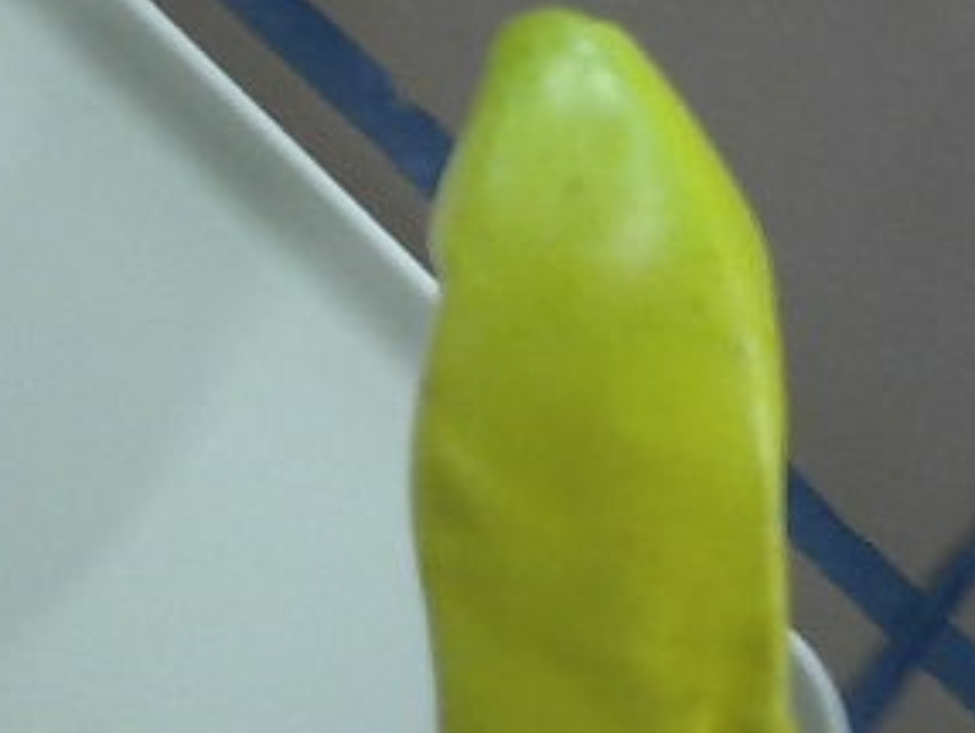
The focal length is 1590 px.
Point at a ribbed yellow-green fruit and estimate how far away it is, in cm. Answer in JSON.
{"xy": [605, 567], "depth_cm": 14.1}
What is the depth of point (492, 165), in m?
0.160
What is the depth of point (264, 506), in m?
0.249
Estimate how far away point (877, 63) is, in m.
0.281
